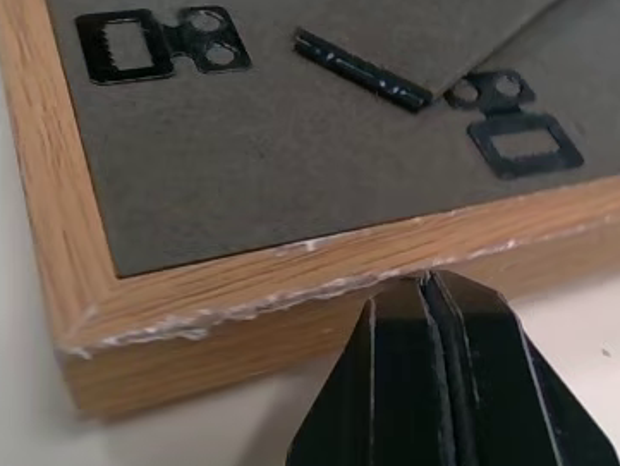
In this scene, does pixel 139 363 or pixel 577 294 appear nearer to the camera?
pixel 139 363

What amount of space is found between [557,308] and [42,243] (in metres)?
0.100

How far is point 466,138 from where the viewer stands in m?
0.129

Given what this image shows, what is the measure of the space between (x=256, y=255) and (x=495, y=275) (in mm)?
44

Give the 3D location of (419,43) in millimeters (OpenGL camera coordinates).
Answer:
(23, 39, -142)

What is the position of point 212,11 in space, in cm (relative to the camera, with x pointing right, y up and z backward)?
(-2.0, 4.5, -14.3)

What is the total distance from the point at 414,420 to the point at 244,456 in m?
0.055

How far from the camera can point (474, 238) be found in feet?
0.361

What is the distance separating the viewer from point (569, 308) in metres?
0.140

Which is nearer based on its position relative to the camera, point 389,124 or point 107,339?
point 107,339

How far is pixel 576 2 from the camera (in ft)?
0.544

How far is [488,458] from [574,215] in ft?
0.236

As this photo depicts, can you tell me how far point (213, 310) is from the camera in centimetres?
9.6

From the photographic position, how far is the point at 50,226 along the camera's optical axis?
102mm

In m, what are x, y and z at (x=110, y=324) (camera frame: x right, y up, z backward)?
(-0.026, -0.012, -0.092)

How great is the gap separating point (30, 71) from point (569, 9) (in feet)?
0.400

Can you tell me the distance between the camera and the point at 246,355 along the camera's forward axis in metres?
0.102

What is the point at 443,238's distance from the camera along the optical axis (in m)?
0.109

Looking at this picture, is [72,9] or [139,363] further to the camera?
[72,9]

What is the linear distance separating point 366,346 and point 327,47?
0.082 metres

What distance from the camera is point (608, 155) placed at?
131 millimetres
